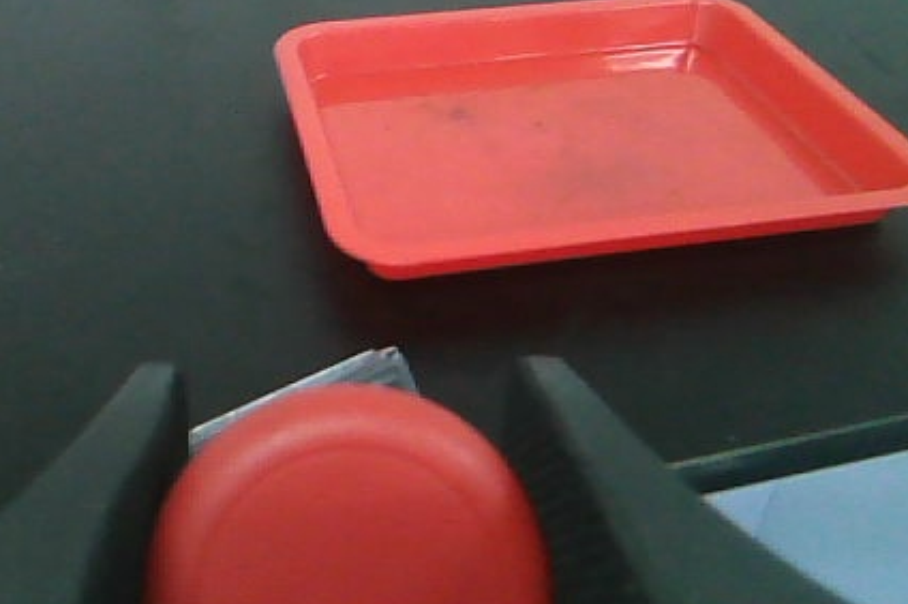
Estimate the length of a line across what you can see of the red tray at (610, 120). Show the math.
Real span ~ 32.8 cm
Edges: (306, 157), (850, 92)
Apparent span = sqrt((850 - 306)**2 + (157 - 92)**2) = 548 px
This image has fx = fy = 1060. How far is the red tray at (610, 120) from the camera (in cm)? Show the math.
Depth = focal length * real span / apparent span = 1060 * 32.8 / 548 = 63.4 cm
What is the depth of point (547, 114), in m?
0.67
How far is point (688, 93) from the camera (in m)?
0.70
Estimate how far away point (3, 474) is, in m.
0.44
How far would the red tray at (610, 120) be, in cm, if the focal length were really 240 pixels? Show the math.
Depth = focal length * real span / apparent span = 240 * 32.8 / 548 = 14.4 cm
